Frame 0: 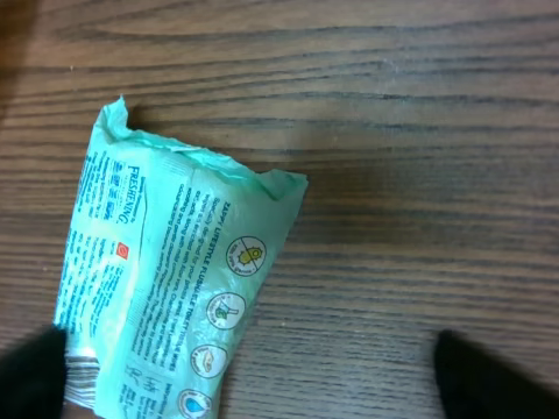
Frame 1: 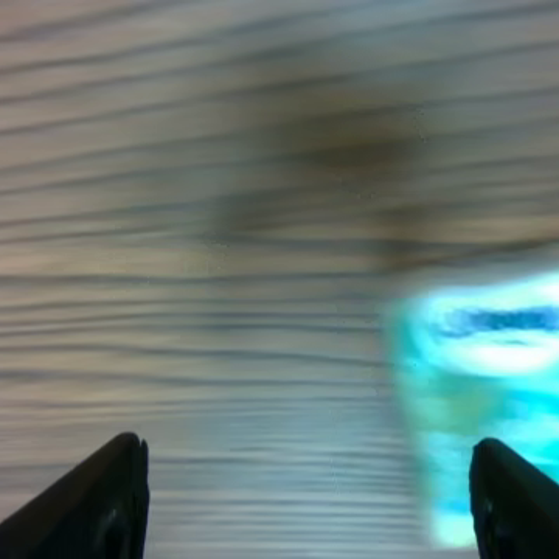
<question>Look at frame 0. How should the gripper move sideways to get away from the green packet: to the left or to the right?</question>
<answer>right</answer>
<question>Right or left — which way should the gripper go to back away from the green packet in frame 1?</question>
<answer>left</answer>
